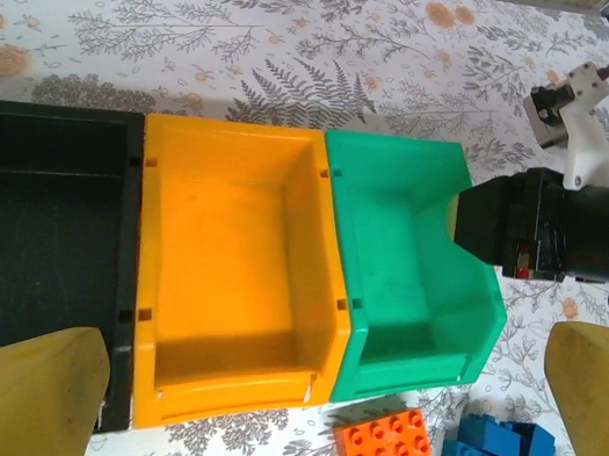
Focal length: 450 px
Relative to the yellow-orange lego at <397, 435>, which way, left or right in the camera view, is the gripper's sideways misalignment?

left

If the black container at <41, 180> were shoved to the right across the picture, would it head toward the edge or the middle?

the middle

